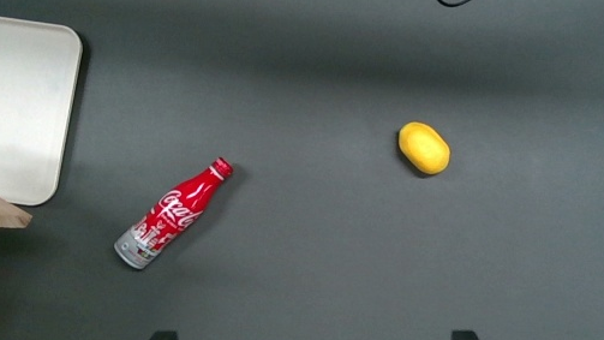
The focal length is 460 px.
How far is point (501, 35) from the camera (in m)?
0.70
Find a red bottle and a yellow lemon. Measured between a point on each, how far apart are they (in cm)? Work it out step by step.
Red bottle: at (174, 214), depth ≈ 62.8 cm
Yellow lemon: at (424, 148), depth ≈ 65.2 cm
Offset across the image ≈ 35.6 cm
Depth offset = 65.2 - 62.8 = 2.4 cm
Total distance = sqrt(offset across the image^2 + depth offset^2) = sqrt(35.6^2 + 2.4^2) = 35.7 cm
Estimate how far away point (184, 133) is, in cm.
68.6
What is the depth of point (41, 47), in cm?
69.0
